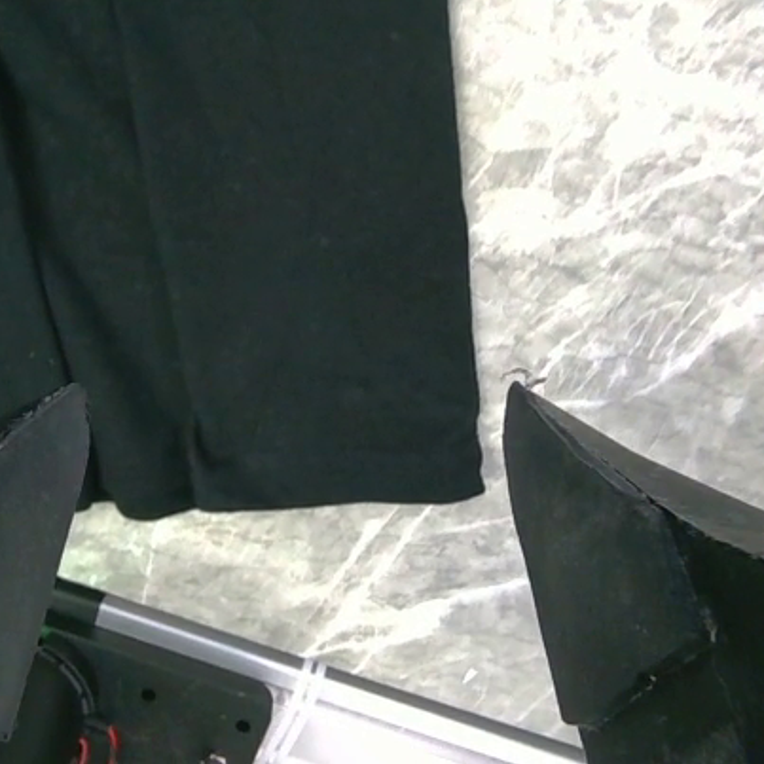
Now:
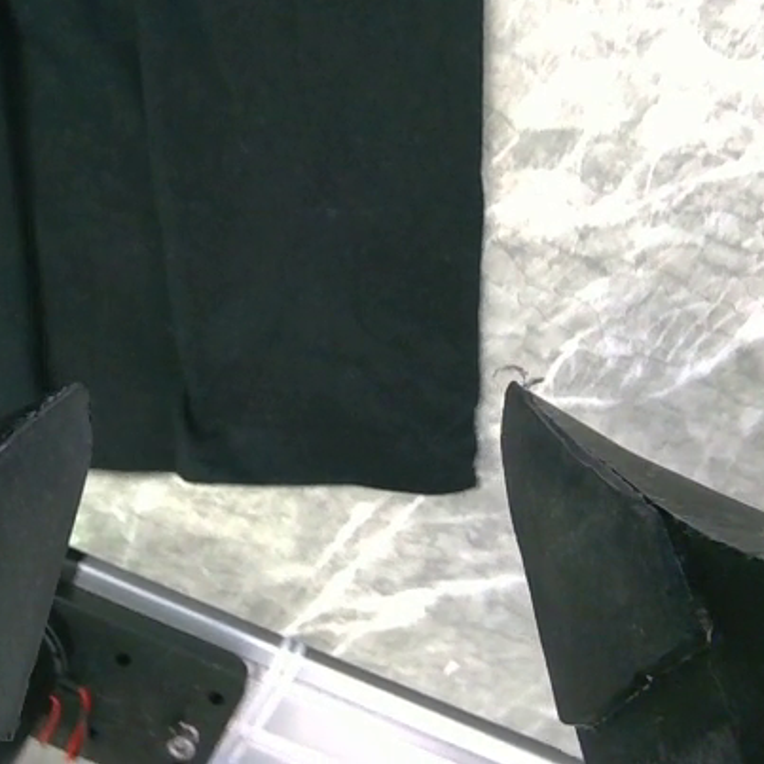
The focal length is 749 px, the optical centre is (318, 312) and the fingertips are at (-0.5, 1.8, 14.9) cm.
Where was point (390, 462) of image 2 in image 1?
[397, 477]
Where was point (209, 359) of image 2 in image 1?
[217, 390]
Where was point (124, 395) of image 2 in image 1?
[138, 432]
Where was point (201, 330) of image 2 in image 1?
[208, 363]
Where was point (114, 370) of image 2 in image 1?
[128, 408]
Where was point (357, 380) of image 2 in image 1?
[360, 399]
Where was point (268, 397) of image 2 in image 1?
[276, 422]
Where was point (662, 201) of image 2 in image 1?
[630, 209]
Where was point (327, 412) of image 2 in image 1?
[333, 433]
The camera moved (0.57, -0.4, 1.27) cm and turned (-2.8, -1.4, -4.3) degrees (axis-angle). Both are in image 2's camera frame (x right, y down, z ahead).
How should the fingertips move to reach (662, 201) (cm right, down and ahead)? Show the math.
In image 1: (630, 209)
Lens distortion: small
With the camera's turn undone = (630, 209) rotated by (2.8, 1.4, 4.3) degrees = (662, 195)
Disparity in y = 195 - 201 = -6 px, too small to triangulate
Depth by eye ~ 24.6 cm
Right of the camera = (x - centre x) * depth / focal length = (662 - 318) * 24.6 / 749 = 11.3 cm
Down from the camera = (y - centre y) * depth / focal length = (201 - 312) * 24.6 / 749 = -3.6 cm
From the fingertips = (right, down, depth) - fingertips = (11.3, -3.6, 24.6) - (-0.5, 1.8, 14.9) = (11.8, -5.4, 9.7) cm
Between the fingers? no
